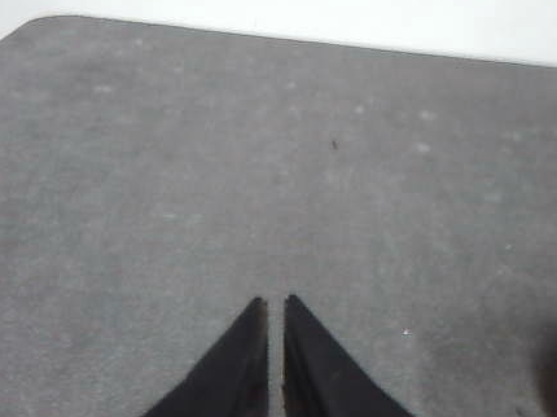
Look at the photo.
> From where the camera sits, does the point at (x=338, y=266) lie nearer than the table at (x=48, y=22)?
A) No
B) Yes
B
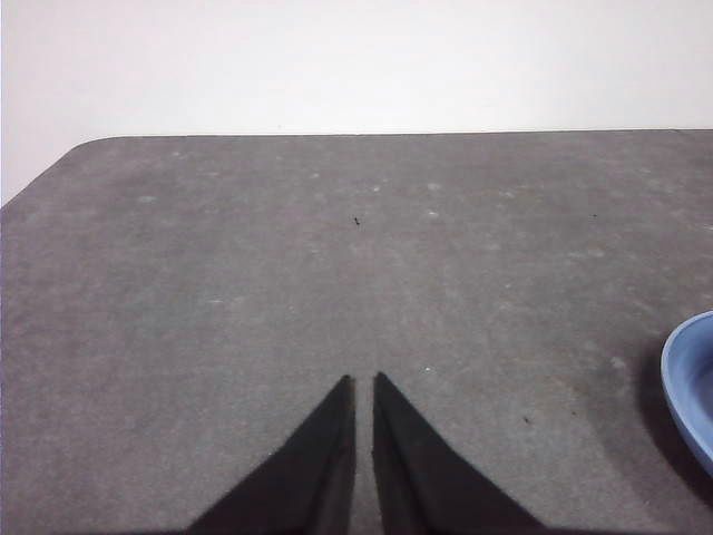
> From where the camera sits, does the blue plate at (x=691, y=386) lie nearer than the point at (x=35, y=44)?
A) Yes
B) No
A
